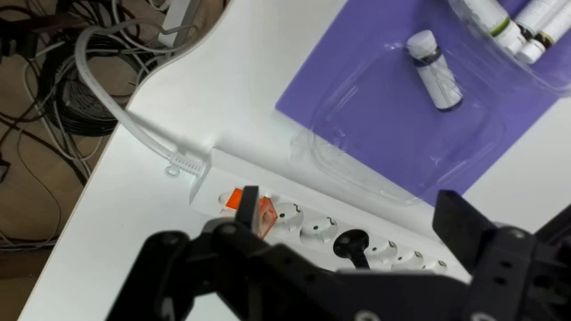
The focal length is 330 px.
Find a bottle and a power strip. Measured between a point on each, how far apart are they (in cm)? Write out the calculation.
Bottle: at (429, 60), depth ≈ 28.4 cm
Power strip: at (316, 217), depth ≈ 32.6 cm
Gap in the image plane ≈ 17.2 cm
Depth gap = 32.6 − 28.4 = 4.2 cm
Distance = √(gap in the image plane² + depth gap²) = √(17.2² + 4.2²) = 17.7 cm
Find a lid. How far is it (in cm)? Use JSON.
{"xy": [528, 56], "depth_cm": 29.7}
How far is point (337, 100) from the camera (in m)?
0.310
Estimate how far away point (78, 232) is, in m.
0.323
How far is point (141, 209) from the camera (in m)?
0.324
